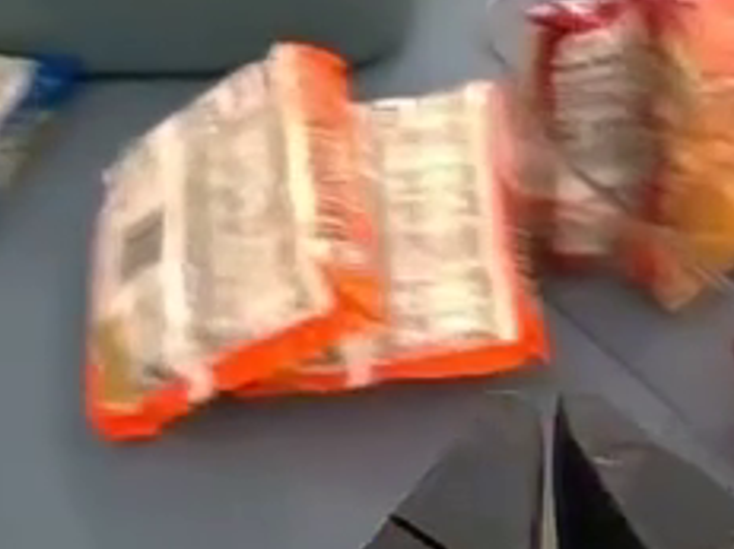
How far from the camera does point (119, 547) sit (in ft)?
1.111

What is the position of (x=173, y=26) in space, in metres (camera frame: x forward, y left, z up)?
(0.475, 0.085, 0.111)

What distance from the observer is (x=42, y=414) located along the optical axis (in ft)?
1.241

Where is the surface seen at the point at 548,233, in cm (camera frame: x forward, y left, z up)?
(38.1, -6.8, 1.5)

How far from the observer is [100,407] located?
358mm

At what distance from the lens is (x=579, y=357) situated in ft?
1.206

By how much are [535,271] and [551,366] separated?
45 millimetres

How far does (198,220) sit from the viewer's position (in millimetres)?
366

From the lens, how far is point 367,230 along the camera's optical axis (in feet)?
1.141

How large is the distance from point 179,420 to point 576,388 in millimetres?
139

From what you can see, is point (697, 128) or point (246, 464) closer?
point (697, 128)

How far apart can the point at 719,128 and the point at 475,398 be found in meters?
0.124

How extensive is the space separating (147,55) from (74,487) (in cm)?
22.1

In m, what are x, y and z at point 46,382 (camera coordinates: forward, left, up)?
(0.389, 0.115, -0.039)

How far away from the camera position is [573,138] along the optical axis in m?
0.350

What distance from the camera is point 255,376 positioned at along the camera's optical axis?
331 millimetres

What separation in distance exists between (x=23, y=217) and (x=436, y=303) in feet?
0.643

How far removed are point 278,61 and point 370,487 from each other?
158mm

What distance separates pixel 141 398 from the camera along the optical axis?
0.348m

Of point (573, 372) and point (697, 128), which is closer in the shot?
point (697, 128)
